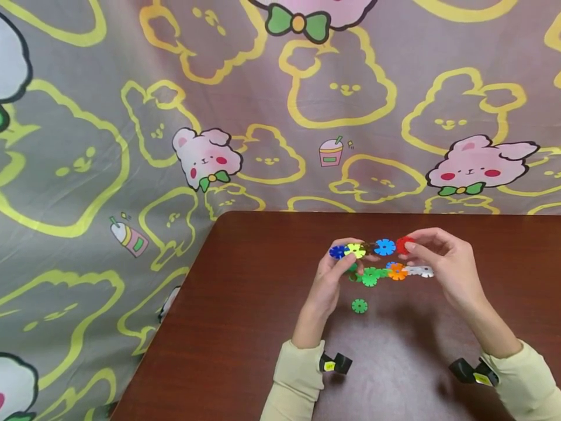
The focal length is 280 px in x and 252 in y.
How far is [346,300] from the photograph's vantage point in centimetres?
59.1

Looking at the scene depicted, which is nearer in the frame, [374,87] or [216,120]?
[374,87]

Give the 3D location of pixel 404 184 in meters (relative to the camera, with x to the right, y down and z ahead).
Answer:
(0.299, -0.071, 0.630)

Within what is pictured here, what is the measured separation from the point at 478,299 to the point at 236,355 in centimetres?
45.4

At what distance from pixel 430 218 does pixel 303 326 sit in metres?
0.52

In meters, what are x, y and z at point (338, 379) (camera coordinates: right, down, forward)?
(0.103, 0.332, 0.480)

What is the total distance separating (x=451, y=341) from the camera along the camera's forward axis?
483 mm

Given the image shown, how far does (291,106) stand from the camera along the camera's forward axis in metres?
0.52

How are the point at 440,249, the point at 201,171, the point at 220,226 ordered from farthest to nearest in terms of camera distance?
the point at 220,226
the point at 201,171
the point at 440,249

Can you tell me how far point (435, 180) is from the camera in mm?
600

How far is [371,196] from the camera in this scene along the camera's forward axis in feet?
2.30

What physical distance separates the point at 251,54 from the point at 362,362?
2.075ft

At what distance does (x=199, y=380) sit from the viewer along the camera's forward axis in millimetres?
537

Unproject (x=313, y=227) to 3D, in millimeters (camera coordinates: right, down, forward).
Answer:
(99, 55, 812)

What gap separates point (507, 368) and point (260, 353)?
417mm

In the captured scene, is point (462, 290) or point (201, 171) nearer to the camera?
point (462, 290)

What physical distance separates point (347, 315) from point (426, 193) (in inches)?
14.82

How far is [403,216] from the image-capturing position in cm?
74.6

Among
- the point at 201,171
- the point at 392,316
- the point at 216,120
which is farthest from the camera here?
the point at 201,171

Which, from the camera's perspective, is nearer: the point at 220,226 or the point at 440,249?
the point at 440,249

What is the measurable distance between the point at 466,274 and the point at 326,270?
0.20 metres

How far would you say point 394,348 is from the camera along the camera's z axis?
0.50 m

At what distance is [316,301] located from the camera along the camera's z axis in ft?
1.35
